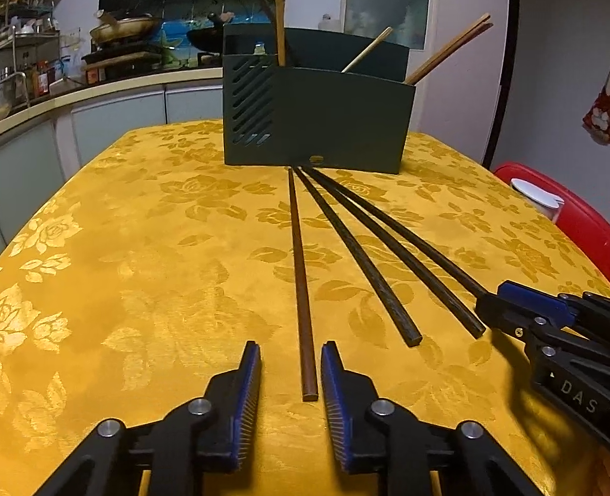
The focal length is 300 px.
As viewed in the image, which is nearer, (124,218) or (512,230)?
(124,218)

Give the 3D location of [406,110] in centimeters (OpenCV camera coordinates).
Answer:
(11.5, -15.7, 29.9)

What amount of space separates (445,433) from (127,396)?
122 mm

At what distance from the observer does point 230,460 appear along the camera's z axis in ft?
0.187

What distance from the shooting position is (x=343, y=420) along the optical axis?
71 millimetres

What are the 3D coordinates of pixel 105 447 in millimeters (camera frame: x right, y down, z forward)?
(-49, 48, 49)

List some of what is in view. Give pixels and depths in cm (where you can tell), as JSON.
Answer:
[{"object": "dark green utensil holder", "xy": [317, 117], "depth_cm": 30.0}, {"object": "brown chopstick", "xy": [301, 277], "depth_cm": 17.4}, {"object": "kitchen counter", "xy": [0, 127]}]

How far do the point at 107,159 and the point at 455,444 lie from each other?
18.45 inches

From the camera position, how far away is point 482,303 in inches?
6.08

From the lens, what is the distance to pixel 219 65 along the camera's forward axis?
0.922 metres

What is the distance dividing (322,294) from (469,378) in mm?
93

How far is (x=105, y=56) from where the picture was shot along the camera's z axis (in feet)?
2.474

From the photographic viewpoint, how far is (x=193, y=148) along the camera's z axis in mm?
371

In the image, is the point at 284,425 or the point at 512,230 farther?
the point at 512,230

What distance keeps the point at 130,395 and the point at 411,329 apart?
0.450 ft

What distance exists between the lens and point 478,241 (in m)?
0.238

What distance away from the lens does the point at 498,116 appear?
1.700 meters

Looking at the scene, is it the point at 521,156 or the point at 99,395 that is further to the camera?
the point at 521,156
